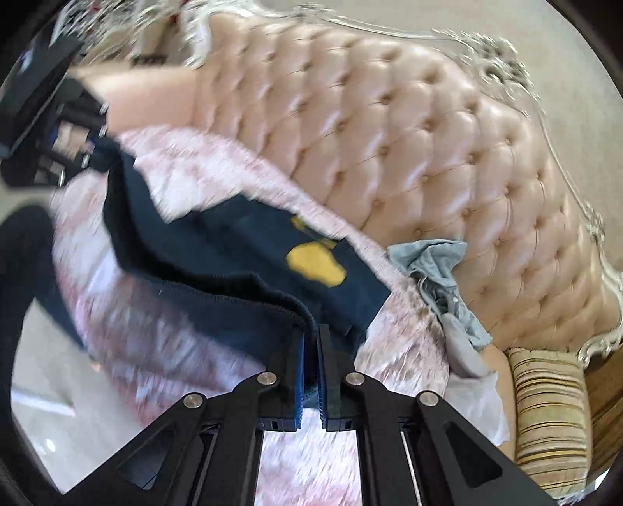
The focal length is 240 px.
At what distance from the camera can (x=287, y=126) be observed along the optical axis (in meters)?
0.62

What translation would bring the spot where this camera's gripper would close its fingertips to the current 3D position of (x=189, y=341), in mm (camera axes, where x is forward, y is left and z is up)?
(92, 126, -42)

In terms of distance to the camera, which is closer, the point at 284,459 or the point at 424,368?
the point at 284,459

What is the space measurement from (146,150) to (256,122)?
1.188ft

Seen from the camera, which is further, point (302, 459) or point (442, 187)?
point (442, 187)

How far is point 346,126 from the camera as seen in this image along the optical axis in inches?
21.92

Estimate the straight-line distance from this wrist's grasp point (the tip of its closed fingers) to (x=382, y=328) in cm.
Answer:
29.6

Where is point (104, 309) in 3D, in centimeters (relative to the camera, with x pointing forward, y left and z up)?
(19.2, 22.5, -4.7)

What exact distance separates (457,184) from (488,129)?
187mm

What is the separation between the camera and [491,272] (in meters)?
0.55

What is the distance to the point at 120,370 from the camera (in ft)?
0.54

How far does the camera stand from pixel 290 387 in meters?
0.07

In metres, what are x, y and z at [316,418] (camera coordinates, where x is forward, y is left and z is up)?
(0.242, -0.010, -0.179)

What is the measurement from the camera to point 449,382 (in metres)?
0.36

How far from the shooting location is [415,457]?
5.1cm

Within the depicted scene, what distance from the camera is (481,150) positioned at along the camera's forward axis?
43.0 cm

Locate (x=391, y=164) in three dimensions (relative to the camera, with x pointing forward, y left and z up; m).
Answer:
(0.550, -0.216, 0.262)

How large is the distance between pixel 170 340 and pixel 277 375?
192mm

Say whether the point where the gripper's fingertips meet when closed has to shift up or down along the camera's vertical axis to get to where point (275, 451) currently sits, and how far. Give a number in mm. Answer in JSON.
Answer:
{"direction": "down", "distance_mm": 167}

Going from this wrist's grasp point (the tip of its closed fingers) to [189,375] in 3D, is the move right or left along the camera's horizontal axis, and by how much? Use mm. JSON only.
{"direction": "left", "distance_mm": 118}

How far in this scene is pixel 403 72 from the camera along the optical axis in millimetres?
434

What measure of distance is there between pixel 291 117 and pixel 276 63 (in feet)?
0.69

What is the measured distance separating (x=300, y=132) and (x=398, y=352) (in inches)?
24.14

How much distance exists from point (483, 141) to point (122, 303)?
76.9cm

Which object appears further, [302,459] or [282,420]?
[302,459]

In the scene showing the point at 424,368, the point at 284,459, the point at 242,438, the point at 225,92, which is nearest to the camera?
the point at 242,438

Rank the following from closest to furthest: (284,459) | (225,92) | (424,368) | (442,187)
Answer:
(284,459), (424,368), (442,187), (225,92)
